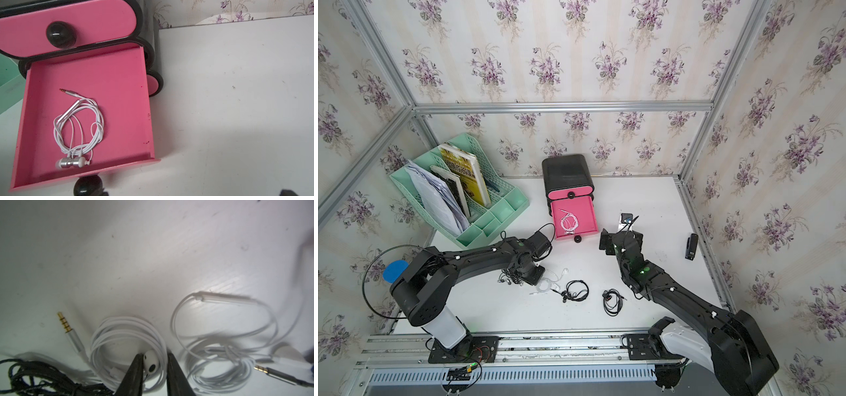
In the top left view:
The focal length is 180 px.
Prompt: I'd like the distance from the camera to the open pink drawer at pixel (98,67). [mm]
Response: 310 millimeters

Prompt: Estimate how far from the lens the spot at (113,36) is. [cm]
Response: 26.2 centimeters

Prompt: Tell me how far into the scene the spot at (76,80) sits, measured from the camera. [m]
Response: 0.312 meters

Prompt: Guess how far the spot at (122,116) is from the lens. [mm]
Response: 277 millimeters

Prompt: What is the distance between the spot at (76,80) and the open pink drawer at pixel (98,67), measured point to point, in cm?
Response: 3.8 centimeters

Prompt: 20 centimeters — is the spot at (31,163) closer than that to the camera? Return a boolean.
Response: False

